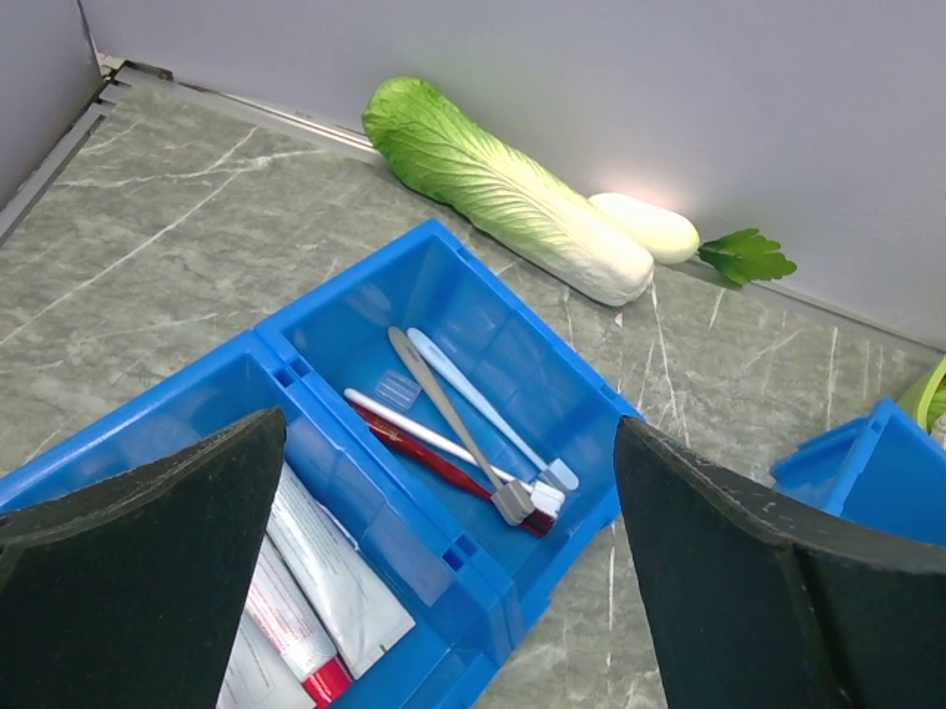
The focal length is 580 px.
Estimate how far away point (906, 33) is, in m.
0.43
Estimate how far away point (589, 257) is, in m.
0.52
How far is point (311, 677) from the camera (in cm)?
32.5
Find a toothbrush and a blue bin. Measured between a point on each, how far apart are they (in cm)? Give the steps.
Toothbrush: at (556, 473), depth ≈ 44.0 cm
Blue bin: at (424, 284), depth ≈ 43.8 cm
Gap in the image plane ≈ 17.5 cm
Depth gap = 44.0 − 43.8 = 0.2 cm
Distance = √(gap in the image plane² + depth gap²) = √(17.5² + 0.2²) = 17.5 cm
